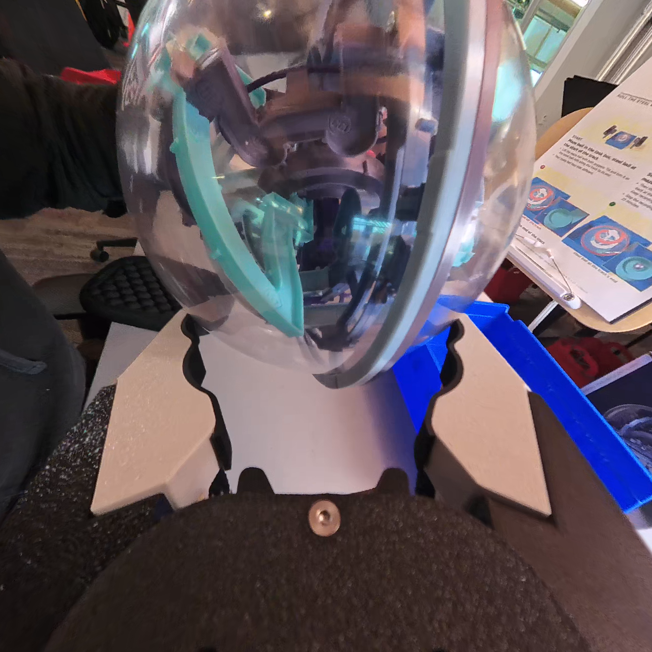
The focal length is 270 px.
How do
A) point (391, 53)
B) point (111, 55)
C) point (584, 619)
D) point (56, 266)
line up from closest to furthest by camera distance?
1. point (584, 619)
2. point (391, 53)
3. point (56, 266)
4. point (111, 55)

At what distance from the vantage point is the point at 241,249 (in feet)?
0.248

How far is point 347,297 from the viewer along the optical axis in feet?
0.264

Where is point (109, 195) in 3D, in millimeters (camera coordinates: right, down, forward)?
(-269, -162, 339)

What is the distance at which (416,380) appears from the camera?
14.33 inches

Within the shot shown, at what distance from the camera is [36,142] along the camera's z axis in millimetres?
274

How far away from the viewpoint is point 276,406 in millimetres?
340

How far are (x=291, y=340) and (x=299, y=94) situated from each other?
67mm

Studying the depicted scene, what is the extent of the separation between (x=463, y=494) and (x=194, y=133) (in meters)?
0.111

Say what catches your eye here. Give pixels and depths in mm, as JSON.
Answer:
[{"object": "blue plastic bin", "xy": [550, 384], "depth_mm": 389}, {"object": "printed instruction sheet", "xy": [596, 197], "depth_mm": 416}]

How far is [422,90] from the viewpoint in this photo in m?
0.061

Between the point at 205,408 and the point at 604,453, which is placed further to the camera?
the point at 604,453

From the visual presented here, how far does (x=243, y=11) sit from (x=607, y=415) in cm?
56.8

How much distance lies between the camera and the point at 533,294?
7.563 ft

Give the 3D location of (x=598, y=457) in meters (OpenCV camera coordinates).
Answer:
(0.332, 0.160, 0.333)

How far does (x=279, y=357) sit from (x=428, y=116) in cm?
8.1

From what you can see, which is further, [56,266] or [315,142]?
[56,266]

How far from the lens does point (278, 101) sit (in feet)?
0.232
